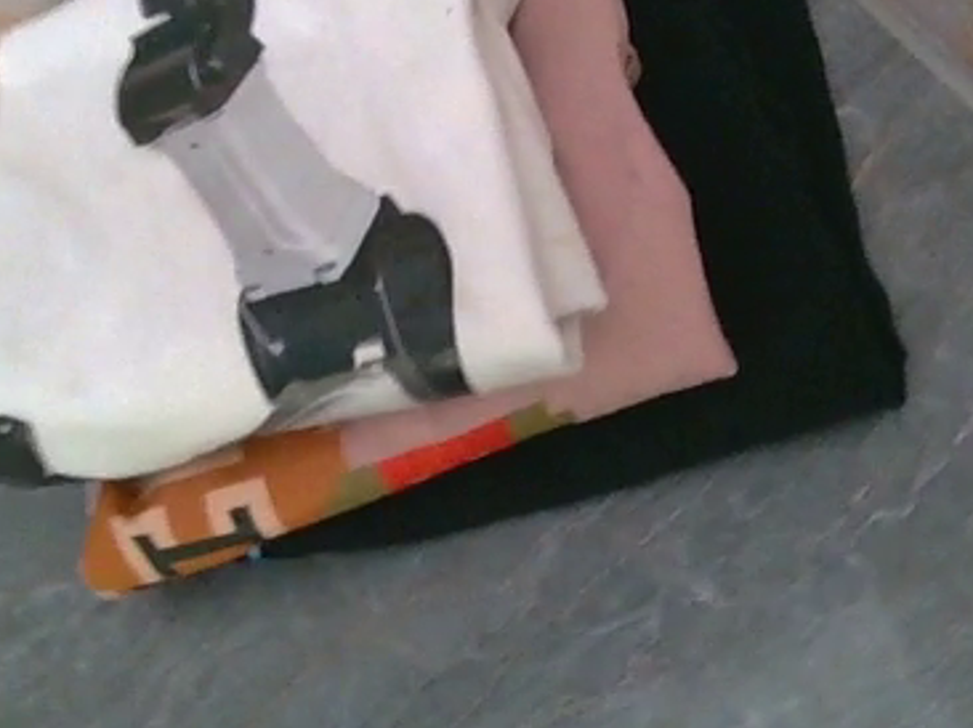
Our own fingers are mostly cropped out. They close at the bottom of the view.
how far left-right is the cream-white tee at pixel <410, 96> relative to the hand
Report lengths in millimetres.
Left 27 mm.
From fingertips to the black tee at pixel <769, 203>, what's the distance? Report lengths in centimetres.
27.2 cm.
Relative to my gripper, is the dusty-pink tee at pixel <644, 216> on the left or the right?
Right.
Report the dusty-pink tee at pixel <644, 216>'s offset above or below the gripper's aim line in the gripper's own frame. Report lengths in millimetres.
Down 29 mm.
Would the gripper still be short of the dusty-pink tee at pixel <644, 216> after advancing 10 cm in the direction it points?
Yes.
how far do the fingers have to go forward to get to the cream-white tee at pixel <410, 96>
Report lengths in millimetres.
233 mm.
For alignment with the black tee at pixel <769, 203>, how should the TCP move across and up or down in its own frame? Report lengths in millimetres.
Right 88 mm and down 40 mm.
